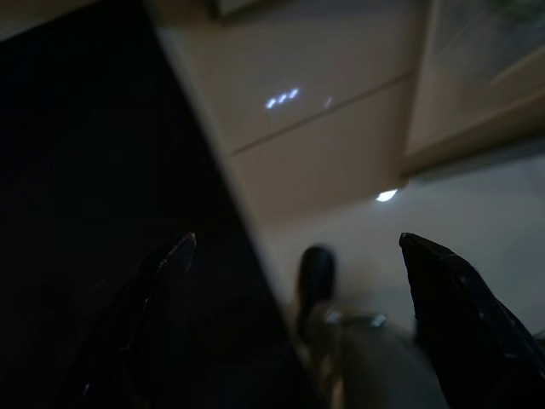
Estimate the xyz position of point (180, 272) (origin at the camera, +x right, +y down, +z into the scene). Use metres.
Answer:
(-0.025, 0.018, 0.091)

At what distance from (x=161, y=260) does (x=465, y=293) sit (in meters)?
0.07

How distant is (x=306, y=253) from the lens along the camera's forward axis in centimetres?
64.7

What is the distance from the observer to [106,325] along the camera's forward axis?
6.7 cm

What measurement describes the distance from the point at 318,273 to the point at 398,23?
56.4 centimetres

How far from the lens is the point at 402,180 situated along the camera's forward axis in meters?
0.65

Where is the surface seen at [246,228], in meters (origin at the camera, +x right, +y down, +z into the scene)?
(-0.048, 0.044, 0.629)

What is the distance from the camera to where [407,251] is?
10.7cm

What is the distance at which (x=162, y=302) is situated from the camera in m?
0.08

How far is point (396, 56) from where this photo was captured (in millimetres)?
715

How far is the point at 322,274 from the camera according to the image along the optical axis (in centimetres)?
63.9

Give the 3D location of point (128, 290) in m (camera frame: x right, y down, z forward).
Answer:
(-0.034, 0.020, 0.079)

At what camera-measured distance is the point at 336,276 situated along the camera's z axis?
0.65 metres

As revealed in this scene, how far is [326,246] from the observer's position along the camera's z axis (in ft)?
2.13
